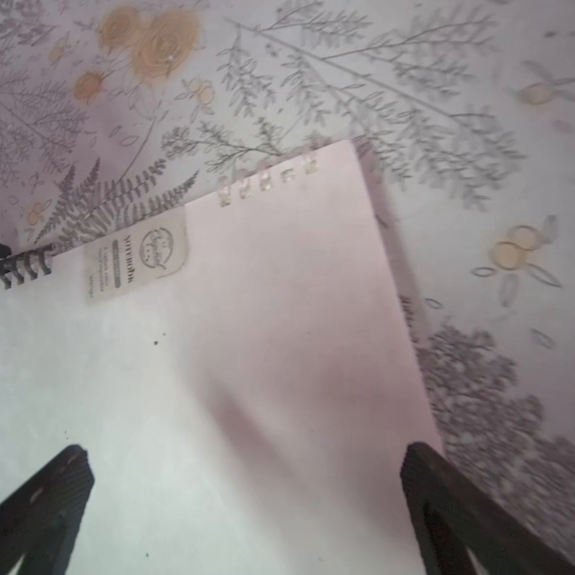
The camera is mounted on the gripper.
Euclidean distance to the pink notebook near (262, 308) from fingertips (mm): 61
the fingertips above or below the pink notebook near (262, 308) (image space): below
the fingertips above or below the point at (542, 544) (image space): above
